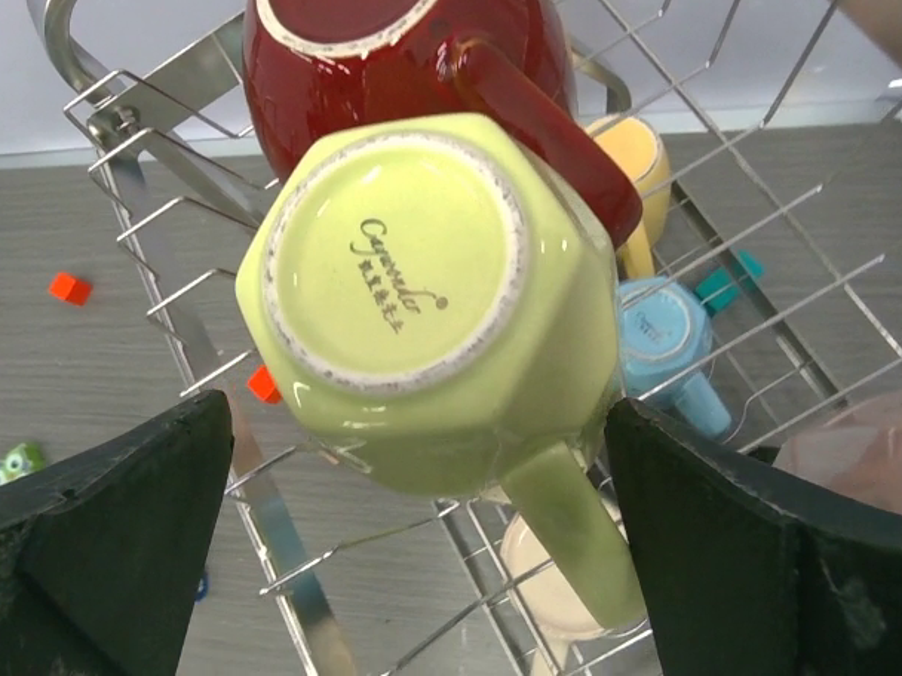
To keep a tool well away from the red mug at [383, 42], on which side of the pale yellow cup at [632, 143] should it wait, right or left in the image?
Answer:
Right
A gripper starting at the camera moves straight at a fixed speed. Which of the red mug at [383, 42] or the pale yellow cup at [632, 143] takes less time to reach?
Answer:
The red mug
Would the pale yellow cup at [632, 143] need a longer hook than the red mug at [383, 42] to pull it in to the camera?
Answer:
Yes
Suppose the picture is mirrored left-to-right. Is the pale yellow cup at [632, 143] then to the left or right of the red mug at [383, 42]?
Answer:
Left
